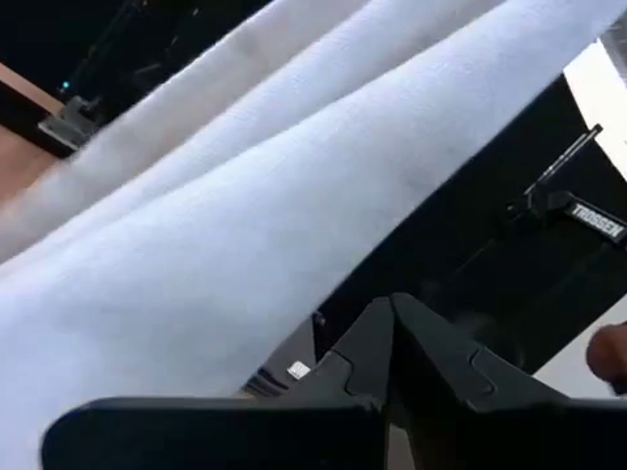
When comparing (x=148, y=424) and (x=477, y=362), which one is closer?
(x=148, y=424)

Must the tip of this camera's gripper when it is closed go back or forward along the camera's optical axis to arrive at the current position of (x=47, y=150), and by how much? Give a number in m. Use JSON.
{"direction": "forward", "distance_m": 0.472}

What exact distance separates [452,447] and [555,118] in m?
1.91

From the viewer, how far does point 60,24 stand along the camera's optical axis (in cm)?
126.3

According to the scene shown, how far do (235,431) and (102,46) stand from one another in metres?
1.51

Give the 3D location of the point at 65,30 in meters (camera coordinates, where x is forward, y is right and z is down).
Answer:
(1.270, -0.698, -0.581)

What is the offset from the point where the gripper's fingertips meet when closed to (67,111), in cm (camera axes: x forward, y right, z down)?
(54.2, -37.7, -20.0)

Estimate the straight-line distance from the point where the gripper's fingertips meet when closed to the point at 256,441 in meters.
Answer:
0.08

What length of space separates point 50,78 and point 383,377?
1.55 metres

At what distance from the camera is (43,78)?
131.1cm

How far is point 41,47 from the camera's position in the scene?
50.31 inches

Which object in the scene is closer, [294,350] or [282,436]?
[282,436]

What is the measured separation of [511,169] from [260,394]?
1509mm

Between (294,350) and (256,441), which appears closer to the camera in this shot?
(256,441)

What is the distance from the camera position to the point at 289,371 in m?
0.51

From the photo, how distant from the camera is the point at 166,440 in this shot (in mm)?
36

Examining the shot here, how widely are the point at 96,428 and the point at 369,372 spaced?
39mm

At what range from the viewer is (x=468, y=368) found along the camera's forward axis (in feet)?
0.21

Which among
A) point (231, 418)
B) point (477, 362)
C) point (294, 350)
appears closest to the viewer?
point (231, 418)

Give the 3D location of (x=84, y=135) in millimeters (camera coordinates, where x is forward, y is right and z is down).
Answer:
(630, -322, -141)

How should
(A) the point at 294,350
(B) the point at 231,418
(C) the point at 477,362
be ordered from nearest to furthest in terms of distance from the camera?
(B) the point at 231,418 → (C) the point at 477,362 → (A) the point at 294,350

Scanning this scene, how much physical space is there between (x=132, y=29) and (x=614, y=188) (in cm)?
204.0

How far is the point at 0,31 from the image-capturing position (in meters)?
1.25

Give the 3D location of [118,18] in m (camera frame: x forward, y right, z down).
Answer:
(1.279, -0.560, -0.625)

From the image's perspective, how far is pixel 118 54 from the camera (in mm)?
1309

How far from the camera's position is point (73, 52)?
1296 millimetres

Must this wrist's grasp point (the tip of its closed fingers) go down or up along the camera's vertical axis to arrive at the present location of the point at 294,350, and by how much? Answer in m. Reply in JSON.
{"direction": "down", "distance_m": 0.130}
